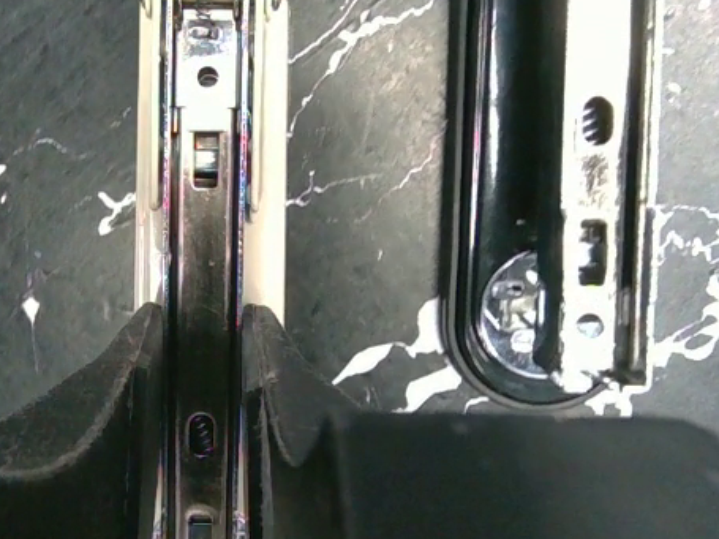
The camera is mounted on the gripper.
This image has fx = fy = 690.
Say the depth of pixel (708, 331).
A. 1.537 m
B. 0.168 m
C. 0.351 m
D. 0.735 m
B. 0.168 m
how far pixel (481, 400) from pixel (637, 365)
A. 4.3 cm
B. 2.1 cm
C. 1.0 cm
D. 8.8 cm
A. 4.3 cm
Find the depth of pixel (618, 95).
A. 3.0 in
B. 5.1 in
B. 5.1 in
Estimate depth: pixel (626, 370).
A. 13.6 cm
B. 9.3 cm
A. 13.6 cm
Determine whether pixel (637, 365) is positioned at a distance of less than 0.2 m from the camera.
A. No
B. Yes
B. Yes
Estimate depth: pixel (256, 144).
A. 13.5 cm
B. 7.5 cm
A. 13.5 cm
